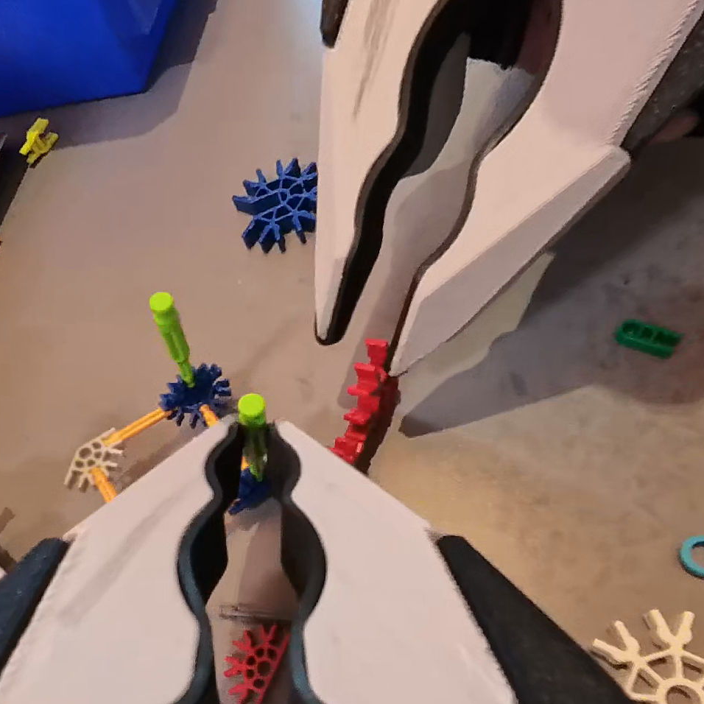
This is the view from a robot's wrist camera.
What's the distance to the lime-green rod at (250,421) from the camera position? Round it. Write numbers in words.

thirteen centimetres

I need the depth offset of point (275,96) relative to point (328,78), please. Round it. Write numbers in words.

twelve centimetres

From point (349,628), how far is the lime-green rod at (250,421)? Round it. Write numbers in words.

seven centimetres

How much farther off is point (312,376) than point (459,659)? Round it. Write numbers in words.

twelve centimetres

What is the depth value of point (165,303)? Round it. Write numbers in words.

fifteen centimetres

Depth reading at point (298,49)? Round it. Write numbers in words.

twenty-eight centimetres

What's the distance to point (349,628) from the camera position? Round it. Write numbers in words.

seven centimetres

